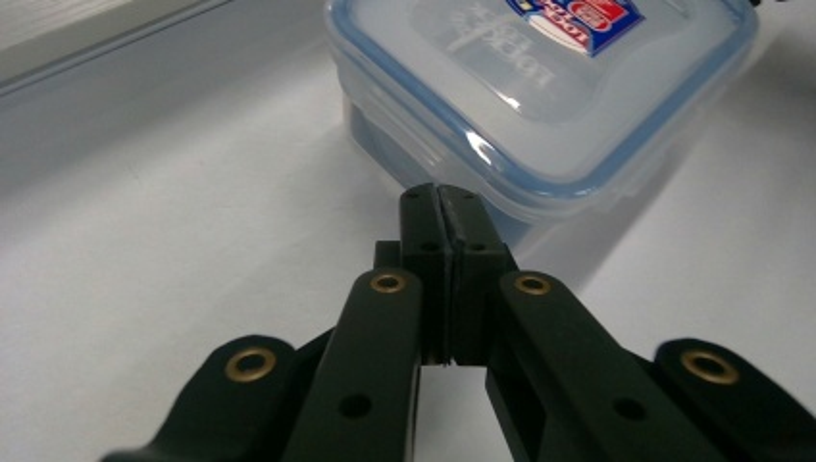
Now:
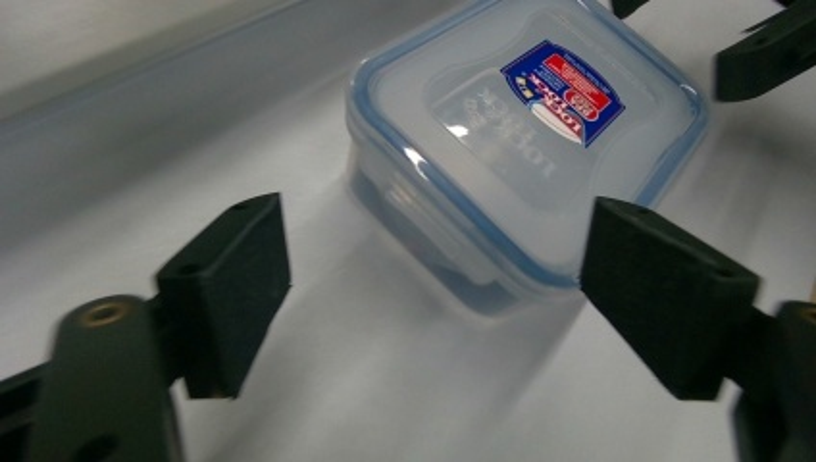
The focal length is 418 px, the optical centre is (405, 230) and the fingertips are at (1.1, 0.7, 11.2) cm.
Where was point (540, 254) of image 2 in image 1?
[536, 165]
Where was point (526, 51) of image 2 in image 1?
out of view
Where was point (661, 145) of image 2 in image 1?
[690, 55]
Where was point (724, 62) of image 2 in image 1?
out of view
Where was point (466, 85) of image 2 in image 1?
[455, 1]
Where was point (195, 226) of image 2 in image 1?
[197, 168]
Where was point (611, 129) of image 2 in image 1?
[625, 40]
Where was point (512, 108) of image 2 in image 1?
[506, 20]
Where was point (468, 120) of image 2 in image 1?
[455, 32]
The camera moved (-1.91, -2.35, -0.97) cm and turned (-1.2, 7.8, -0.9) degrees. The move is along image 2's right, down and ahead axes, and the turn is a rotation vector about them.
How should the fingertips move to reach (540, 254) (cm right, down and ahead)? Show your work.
Same point in image 1: (536, 165)
Lens distortion: small
With the camera's turn undone = (536, 165) rotated by (1.2, -7.8, 0.9) degrees = (477, 160)
Disparity in y = 160 − 254 = -94 px
Pixels from centre = 160 − 230 = -70 px
Depth = (focal length × move down − pixels from centre × move ahead) ÷ disparity = (418 × (-2.35) − (-70) × (-0.97)) ÷ (-94) = (-982.3 − 67.9) ÷ (-94) = -1050.2 ÷ (-94) = 11.2 cm
Right of the camera = (x − centre x) × depth ÷ focal length = (540 − 405) × 11.2 ÷ 418 = 3.6 cm
Down from the camera = (y − centre y) × depth ÷ focal length = (254 − 230) × 11.2 ÷ 418 = 0.6 cm
Offset = (right, down, depth) − fingertips = (3.6, 0.6, 11.2) − (1.1, 0.7, 11.2) = (2.5, -0.1, 0.0) cm
Between the fingers? maybe
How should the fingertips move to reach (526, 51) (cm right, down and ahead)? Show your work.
Same point in image 1: out of view, so can't triangulate
Depth ≈ 13.8 cm
Right of the camera = (x − centre x) × depth ÷ focal length = (526 − 405) × 13.8 ÷ 418 = 4.0 cm
Down from the camera = (y − centre y) × depth ÷ focal length = (51 − 230) × 13.8 ÷ 418 = -5.9 cm
Offset = (right, down, depth) − fingertips = (4.0, -5.9, 13.8) − (1.1, 0.7, 11.2) = (2.9, -6.6, 2.6) cm
Between the fingers? no
